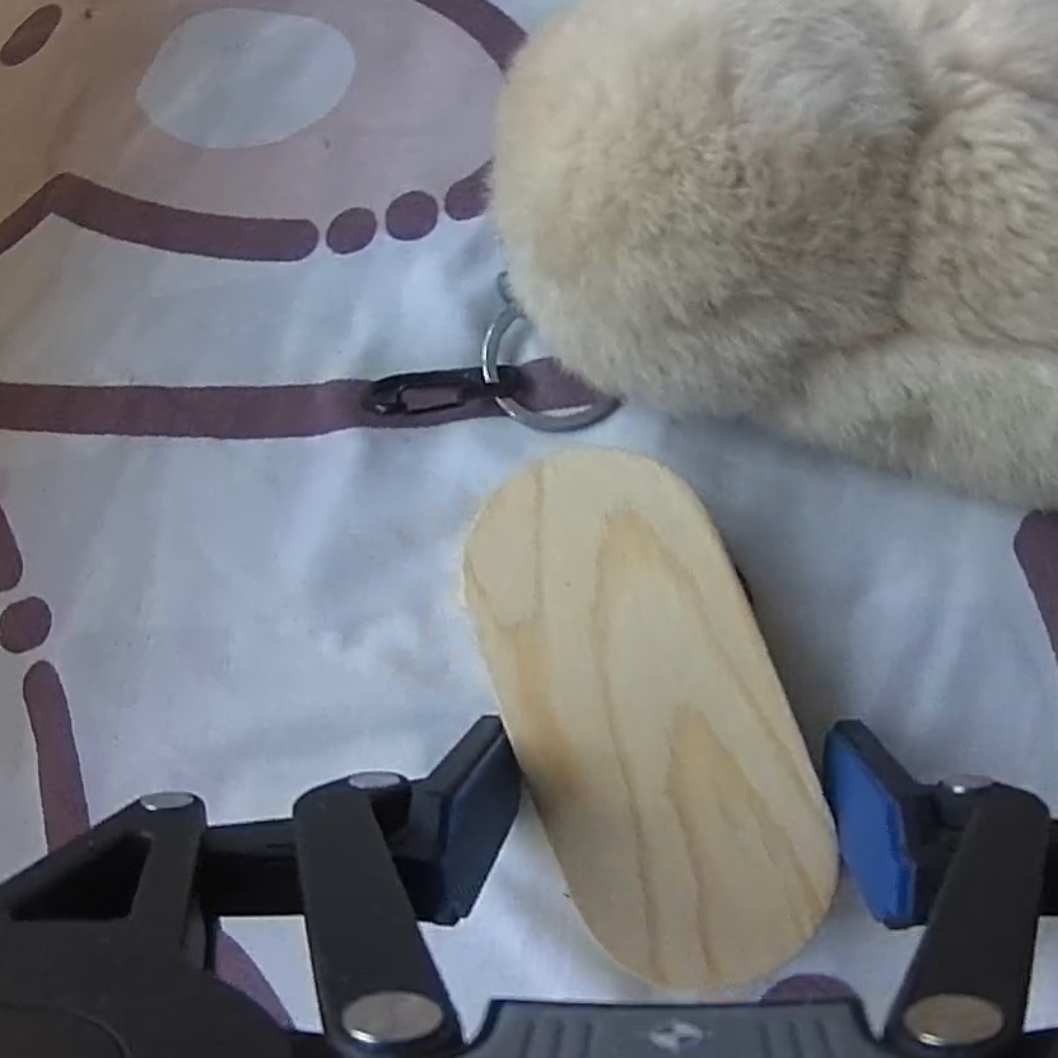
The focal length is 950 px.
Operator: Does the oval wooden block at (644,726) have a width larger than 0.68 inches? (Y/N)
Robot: Y
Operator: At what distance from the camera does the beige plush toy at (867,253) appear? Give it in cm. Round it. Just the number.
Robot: 14
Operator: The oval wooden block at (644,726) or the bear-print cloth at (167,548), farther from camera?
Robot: bear-print cloth
